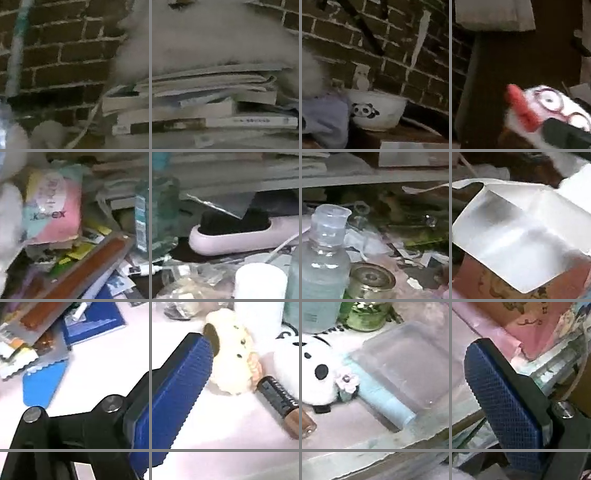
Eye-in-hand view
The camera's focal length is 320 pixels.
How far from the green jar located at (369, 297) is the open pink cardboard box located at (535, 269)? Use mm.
That's roughly 142 millimeters.
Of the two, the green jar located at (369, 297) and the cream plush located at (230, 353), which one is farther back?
The green jar, it's more distant.
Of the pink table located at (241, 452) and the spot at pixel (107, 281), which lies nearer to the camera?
The pink table located at (241, 452) is in front.
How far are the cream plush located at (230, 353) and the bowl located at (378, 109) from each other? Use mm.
410 millimeters
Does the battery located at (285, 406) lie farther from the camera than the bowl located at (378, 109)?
nope
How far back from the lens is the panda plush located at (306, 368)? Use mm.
Roughly 194 millimeters from the viewpoint.
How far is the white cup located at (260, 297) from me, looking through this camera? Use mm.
Somewhere near 232 millimeters.
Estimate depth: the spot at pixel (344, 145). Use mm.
491 millimeters from the camera.
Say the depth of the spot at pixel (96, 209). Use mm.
The spot at pixel (96, 209) sits about 332 millimeters away.
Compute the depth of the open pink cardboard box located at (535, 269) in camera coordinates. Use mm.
About 202 millimeters.
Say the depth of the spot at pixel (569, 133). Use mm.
122 millimeters, roughly.
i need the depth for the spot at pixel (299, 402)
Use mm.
I'd estimate 199 millimeters.
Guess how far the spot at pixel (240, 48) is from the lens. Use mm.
448 millimeters.
